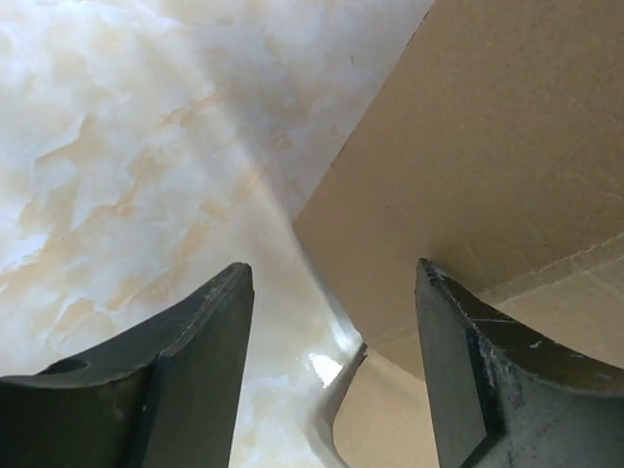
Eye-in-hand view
What distance is the spot at column 434, row 118 from the camera at, in centimetres?
Answer:
12.3 centimetres
need distance the spot at column 258, row 450 to the spot at column 183, row 163
Give it in centimetres.
Answer:
12.0 centimetres
distance camera the spot at column 183, row 163
Give it in centimetres.
Answer:
20.7 centimetres
How far is the spot at column 3, row 120 from where the picture was taken, in centimetres?
Answer:
18.0 centimetres
Tell me how far into the scene the spot at column 278, row 366 sits, measured from the camera. Give it in centimetres.
Answer:
21.1 centimetres
Tell me the distance from the camera to the spot at column 258, row 450. Give it in centimetres.
Answer:
20.2 centimetres
Let me know whether the spot at column 113, row 51 is farther from the camera than 30 centimetres. (yes/no)
Answer:
No
